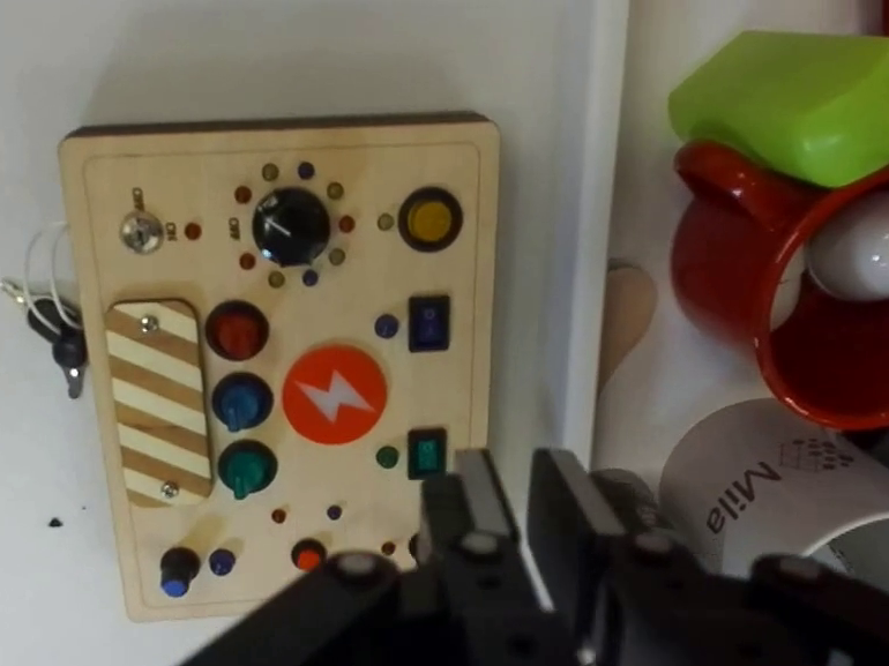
### Which way does the green bottle seen at 806,110 slide in the picture if it's pulled toward the blue-tipped knob, left or right?
left

### To line the yellow round button seen at 430,219 up horizontally with the black dial in the image, which way should it not slide, right or left?
right

### If the yellow round button seen at 430,219 and the green bottle seen at 806,110 were packed into a tray keeping their left-to-right order from the photo, which end would the yellow round button seen at 430,219 go in, left or right?
left

### Does the black dial fall inside the left half of the frame?
yes

### After a horizontal flip of this frame, like a selfie preview, where would the blue-tipped knob appear: left or right?
right

